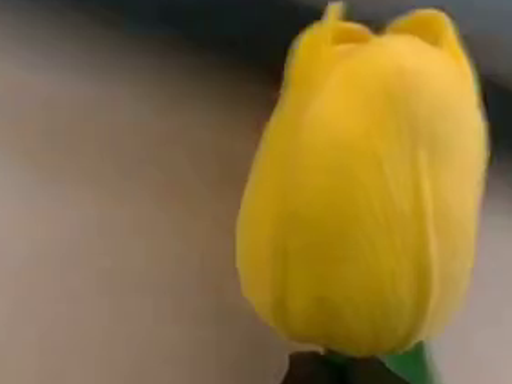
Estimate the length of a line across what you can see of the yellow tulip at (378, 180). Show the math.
Actual span: about 3.9 cm
Opposite edges: (252, 163), (481, 194)
Span in pixels = sqrt((481 - 252)^2 + (194 - 163)^2) = 231 px
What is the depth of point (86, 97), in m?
0.103
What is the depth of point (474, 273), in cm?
13.1
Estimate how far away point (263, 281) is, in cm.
9.8
